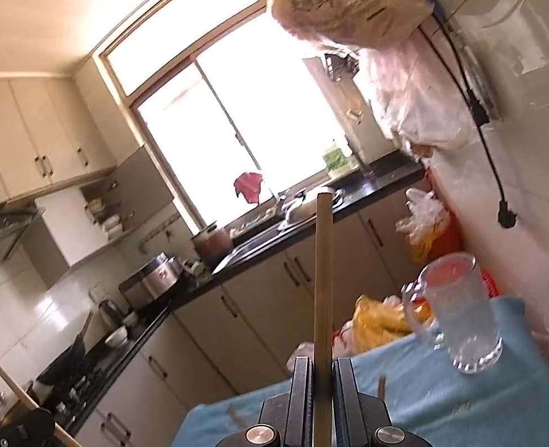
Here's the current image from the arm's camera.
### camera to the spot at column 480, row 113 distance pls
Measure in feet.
About 1.5 ft.

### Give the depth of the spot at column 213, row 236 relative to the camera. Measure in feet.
About 6.5 ft.

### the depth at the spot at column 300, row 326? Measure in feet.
About 5.3 ft.

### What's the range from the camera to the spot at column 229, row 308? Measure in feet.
About 5.5 ft.

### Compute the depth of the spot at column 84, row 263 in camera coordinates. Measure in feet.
About 6.1 ft.

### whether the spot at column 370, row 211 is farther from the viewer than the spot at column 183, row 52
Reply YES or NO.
NO.

